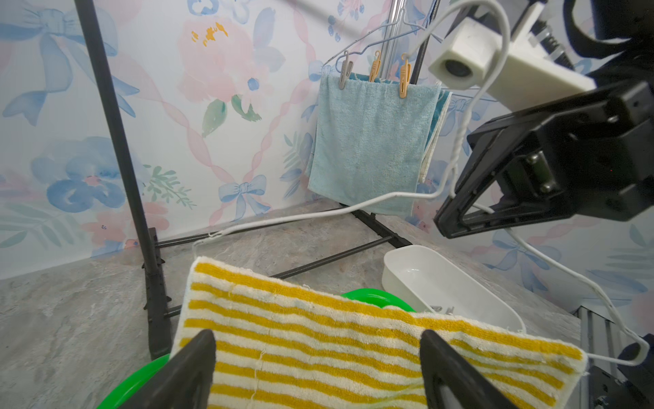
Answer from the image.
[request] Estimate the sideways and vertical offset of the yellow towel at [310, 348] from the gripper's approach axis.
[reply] Shift 0.009 m left and 0.072 m down.
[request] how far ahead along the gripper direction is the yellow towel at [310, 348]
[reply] Something like 0.043 m.
